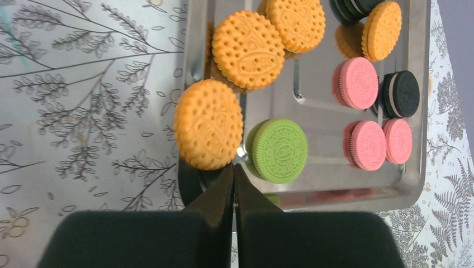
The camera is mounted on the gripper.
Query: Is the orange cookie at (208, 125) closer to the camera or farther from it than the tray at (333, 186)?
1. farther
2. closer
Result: 2. closer
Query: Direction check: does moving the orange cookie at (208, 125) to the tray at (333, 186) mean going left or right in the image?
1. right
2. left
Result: 1. right
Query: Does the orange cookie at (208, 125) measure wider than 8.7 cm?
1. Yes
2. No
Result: 2. No
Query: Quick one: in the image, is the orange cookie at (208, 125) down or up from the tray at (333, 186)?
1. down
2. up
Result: 2. up
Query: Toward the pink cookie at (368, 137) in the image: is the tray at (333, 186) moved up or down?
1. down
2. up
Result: 2. up
